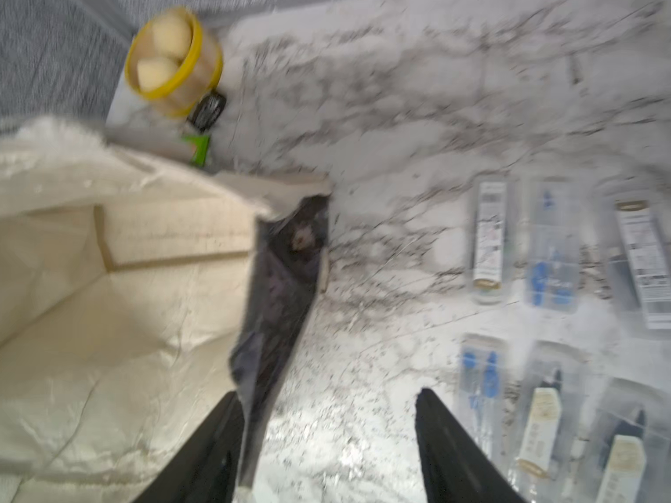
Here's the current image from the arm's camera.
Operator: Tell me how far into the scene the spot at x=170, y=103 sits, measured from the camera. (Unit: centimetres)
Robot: It's about 48.3 cm away.
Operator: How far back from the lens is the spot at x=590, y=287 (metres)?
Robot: 0.298 m.
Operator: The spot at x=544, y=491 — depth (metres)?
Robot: I'd estimate 0.277 m.
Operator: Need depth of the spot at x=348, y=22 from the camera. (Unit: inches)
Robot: Roughly 18.6 in.
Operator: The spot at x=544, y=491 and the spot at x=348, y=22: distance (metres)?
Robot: Just about 0.609 m.
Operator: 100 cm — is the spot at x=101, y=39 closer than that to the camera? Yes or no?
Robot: yes
